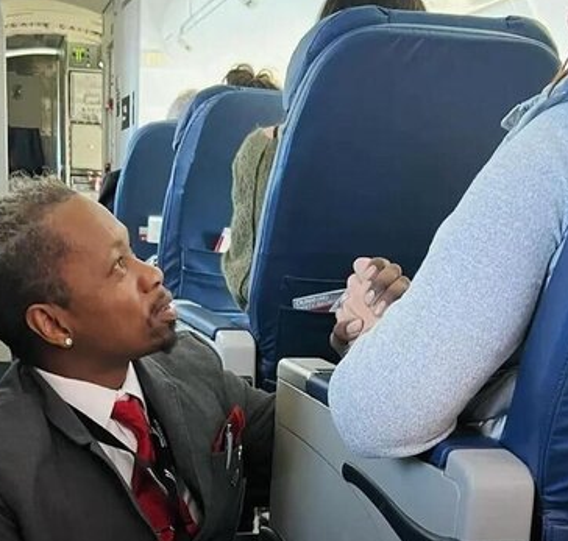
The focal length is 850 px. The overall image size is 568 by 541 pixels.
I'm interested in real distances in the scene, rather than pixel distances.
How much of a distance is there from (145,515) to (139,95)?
810 cm

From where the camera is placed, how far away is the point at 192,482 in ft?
4.86

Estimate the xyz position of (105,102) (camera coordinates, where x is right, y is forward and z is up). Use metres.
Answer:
(-2.42, 11.60, 2.27)

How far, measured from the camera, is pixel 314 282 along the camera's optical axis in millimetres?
2195

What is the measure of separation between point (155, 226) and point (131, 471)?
129 inches

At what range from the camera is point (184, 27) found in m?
8.13

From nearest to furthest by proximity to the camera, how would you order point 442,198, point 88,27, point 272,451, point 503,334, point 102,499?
point 503,334, point 102,499, point 272,451, point 442,198, point 88,27

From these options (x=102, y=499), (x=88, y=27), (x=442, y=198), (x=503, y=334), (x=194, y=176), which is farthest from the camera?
(x=88, y=27)

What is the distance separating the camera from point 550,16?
183 inches

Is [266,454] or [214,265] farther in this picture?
[214,265]

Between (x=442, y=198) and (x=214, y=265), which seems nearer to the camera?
(x=442, y=198)

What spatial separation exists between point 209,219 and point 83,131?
8.90 metres

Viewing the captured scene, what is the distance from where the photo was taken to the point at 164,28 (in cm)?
873

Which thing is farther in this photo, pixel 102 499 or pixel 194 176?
pixel 194 176

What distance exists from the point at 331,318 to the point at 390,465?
114 cm

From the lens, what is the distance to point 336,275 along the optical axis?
7.21ft

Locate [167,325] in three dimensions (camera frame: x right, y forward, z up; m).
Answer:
(-0.20, 1.48, -0.10)

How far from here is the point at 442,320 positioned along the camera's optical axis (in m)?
0.99

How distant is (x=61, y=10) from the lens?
10922mm

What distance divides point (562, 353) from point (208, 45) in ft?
25.7

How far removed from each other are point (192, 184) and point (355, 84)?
151 cm

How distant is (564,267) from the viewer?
0.95 meters

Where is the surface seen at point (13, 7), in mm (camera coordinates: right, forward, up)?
(-3270, 10395, 3171)
